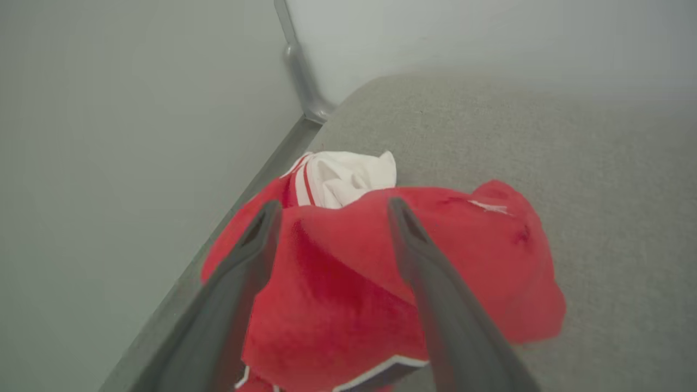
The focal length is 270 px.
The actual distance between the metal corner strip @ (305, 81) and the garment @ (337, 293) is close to 0.604 m.
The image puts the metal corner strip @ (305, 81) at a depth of 0.633 m.
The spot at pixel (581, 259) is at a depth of 0.166 m.
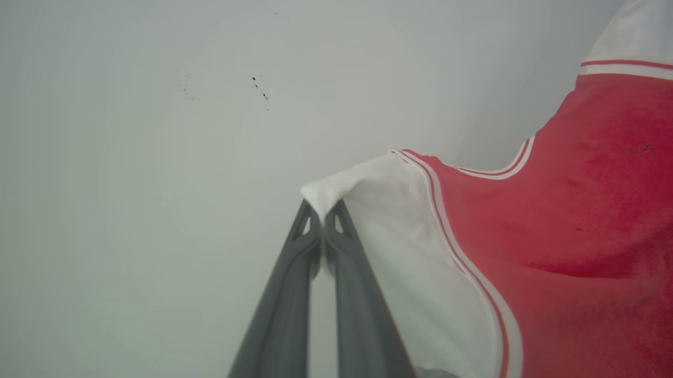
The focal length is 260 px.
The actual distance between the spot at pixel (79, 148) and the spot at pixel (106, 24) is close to 0.164 m.
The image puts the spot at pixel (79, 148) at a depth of 0.326 m.
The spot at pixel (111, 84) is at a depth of 0.319 m.
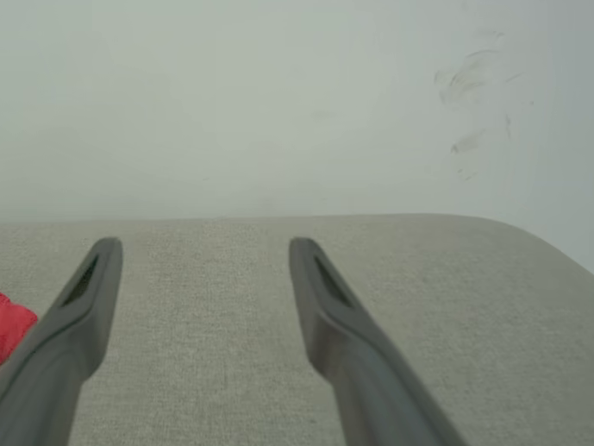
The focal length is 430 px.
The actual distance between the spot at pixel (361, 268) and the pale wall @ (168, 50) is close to 0.371 m.
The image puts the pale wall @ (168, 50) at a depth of 0.521 m.
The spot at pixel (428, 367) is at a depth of 0.281 m.
